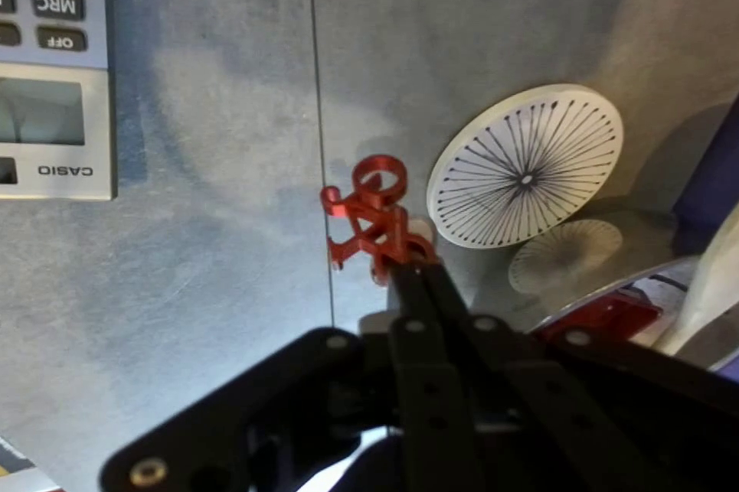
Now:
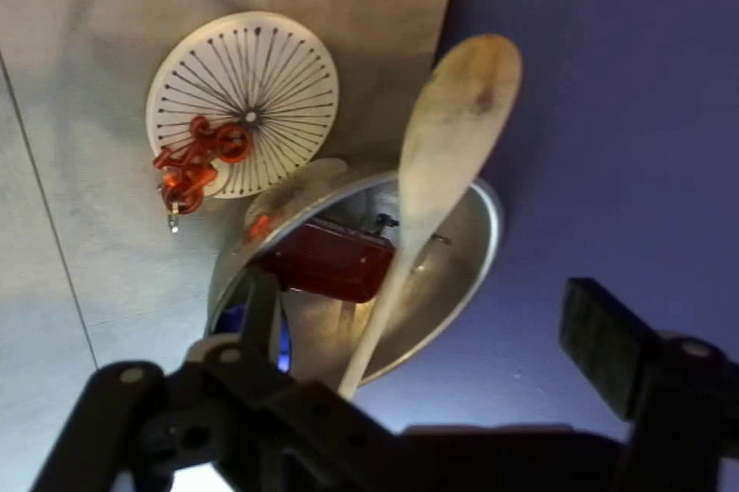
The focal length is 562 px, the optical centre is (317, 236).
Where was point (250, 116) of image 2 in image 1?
[526, 179]
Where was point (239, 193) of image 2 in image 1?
[497, 244]
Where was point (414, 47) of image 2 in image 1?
[712, 100]
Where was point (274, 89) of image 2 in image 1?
[556, 154]
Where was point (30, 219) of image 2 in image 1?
[313, 266]
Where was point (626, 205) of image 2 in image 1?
out of view
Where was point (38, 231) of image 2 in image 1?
[317, 275]
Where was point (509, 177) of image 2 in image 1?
out of view
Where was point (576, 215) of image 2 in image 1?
out of view
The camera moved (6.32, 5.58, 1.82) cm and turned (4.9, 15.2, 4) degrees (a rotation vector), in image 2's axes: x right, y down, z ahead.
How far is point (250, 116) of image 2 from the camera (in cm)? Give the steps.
Same point in image 1: (526, 179)
Lens distortion: small
Corrected for the turn = (526, 179) rotated by (-4.9, -15.2, -4) degrees = (365, 221)
Disparity in x = 365 - 250 = 115 px
Pixels from centre = 365 - 317 = 48 px
Depth = (focal length * move right - pixels from centre * move ahead) / disparity = (562 * 6.32 - 48 * 1.82) / 115 = (3551.84 - 87.36) / 115 = 3464.48 / 115 = 30.1 cm
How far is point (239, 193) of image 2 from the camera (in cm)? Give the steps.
Same point in image 1: (497, 244)
Lens distortion: small
Corrected for the turn = (497, 244) rotated by (-4.9, -15.2, -4) degrees = (344, 284)
Disparity in x = 344 - 239 = 105 px
Pixels from centre = 344 - 317 = 27 px
Depth = (focal length * move right - pixels from centre * move ahead) / disparity = (562 * 6.32 - 27 * 1.82) / 105 = (3551.84 - 49.14) / 105 = 3502.7 / 105 = 33.4 cm
